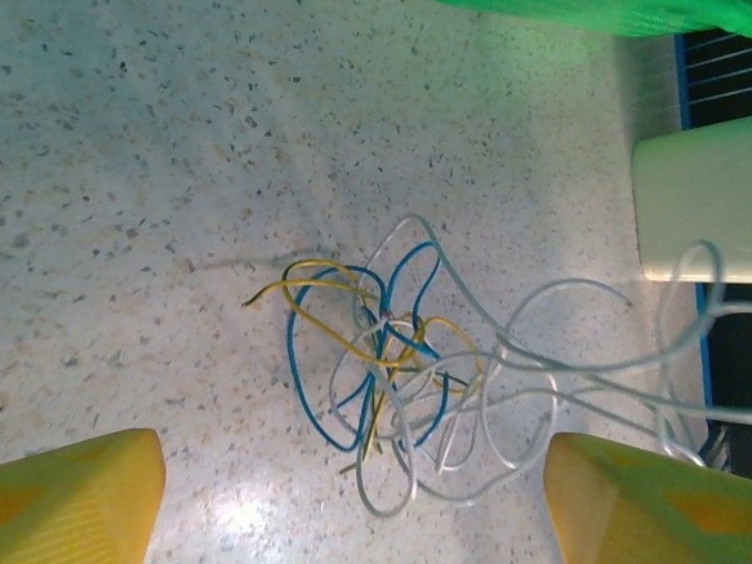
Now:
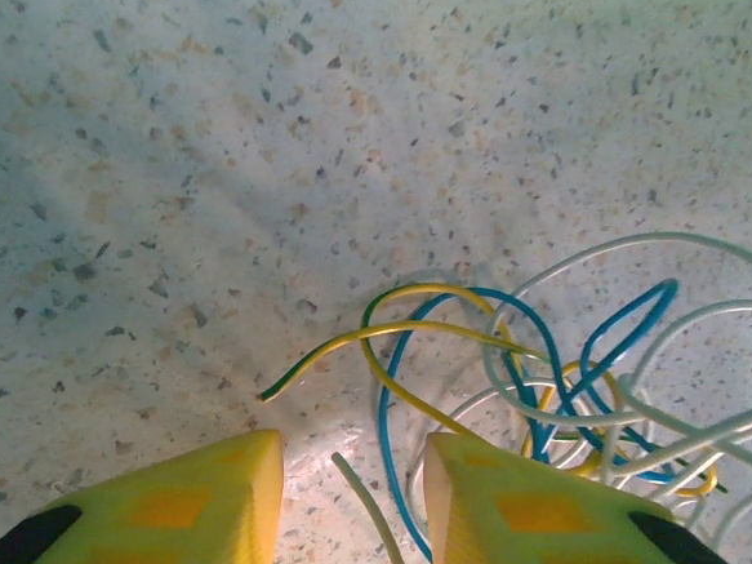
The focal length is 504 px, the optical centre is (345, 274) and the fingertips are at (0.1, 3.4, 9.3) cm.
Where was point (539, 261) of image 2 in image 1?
[380, 257]
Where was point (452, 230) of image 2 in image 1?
[330, 233]
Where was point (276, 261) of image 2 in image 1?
[234, 239]
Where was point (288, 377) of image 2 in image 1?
[239, 308]
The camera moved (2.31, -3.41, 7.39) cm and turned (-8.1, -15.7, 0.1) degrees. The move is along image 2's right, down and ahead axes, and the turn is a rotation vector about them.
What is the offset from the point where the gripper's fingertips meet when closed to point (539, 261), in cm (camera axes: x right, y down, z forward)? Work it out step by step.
Same point in image 1: (380, 257)
Lens distortion: small
Corrected for the turn = (380, 257) rotated by (8.1, 15.7, -0.1) degrees = (527, 181)
Shift in y = 181 - 261 = -80 px
Pixels from centre = 181 - 274 = -93 px
Depth = (focal length * move down - pixels from centre * move ahead) / shift = (504 * (-3.41) - (-93) * 7.39) / (-80) = (-1718.64 - (-687.27)) / (-80) = -1031.37 / (-80) = 12.9 cm
Right of the camera = (x - centre x) * depth / focal length = (539 - 345) * 12.9 / 504 = 5.0 cm
Down from the camera = (y - centre y) * depth / focal length = (261 - 274) * 12.9 / 504 = -0.3 cm
Offset = (right, down, depth) - fingertips = (5.0, -0.3, 12.9) - (0.1, 3.4, 9.3) = (4.9, -3.7, 3.6) cm
Would the fingertips close on that exact spot? no
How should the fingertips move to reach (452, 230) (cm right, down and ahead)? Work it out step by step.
Same point in image 1: (330, 233)
Lens distortion: small
Corrected for the turn = (330, 233) rotated by (8.1, 15.7, -0.1) degrees = (472, 157)
Shift in y = 157 - 230 = -73 px
Pixels from centre = 157 - 274 = -117 px
Depth = (focal length * move down - pixels from centre * move ahead) / shift = (504 * (-3.41) - (-117) * 7.39) / (-73) = (-1718.64 - (-864.63)) / (-73) = -854.01 / (-73) = 11.7 cm
Right of the camera = (x - centre x) * depth / focal length = (452 - 345) * 11.7 / 504 = 2.5 cm
Down from the camera = (y - centre y) * depth / focal length = (230 - 274) * 11.7 / 504 = -1.0 cm
Offset = (right, down, depth) - fingertips = (2.5, -1.0, 11.7) - (0.1, 3.4, 9.3) = (2.4, -4.4, 2.4) cm
Would the fingertips close on that exact spot? no
